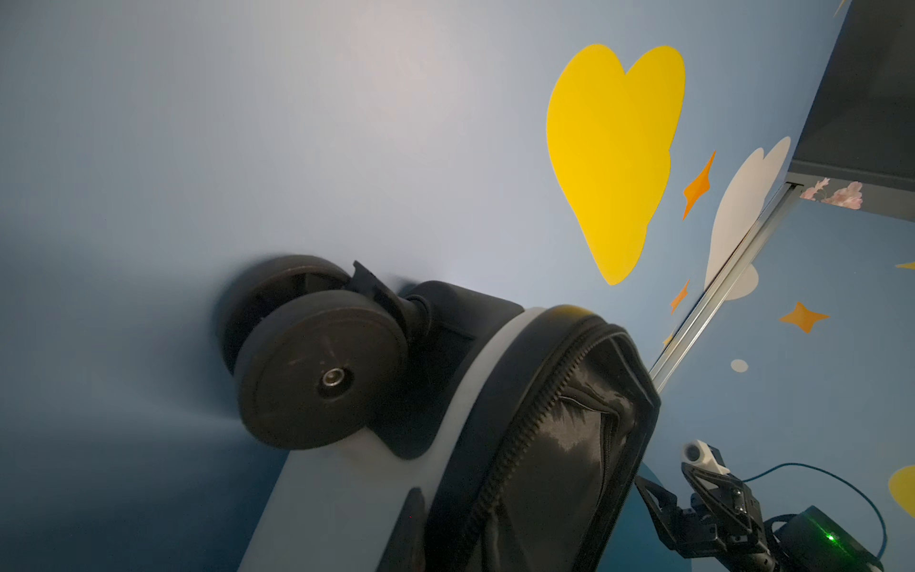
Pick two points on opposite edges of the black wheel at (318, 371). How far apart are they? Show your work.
Physical size: about 4.7 cm
Endpoints: (257, 325), (372, 413)
Size in pixels = sqrt((372 - 257)^2 + (413 - 325)^2) = 145 px
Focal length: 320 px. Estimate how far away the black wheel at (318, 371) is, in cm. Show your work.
Distance = focal length * physical size / size in pixels = 320 * 4.7 / 145 = 10.4 cm
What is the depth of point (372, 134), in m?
0.121
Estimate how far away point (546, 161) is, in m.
0.190
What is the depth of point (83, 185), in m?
0.082
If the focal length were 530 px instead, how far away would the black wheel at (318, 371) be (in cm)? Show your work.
Distance = focal length * physical size / size in pixels = 530 * 4.7 / 145 = 17.2 cm
